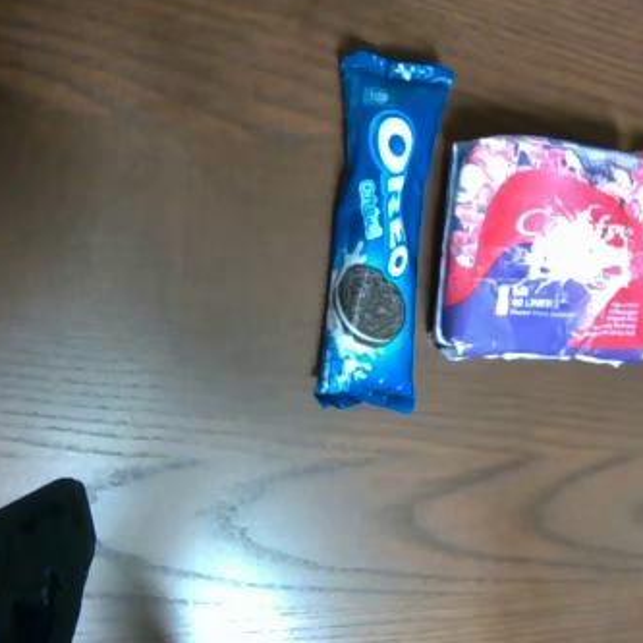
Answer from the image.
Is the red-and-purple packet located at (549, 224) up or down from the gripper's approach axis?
down
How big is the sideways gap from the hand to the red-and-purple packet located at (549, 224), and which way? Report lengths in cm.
8.9 right
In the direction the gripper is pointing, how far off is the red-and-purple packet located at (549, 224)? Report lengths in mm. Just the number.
253
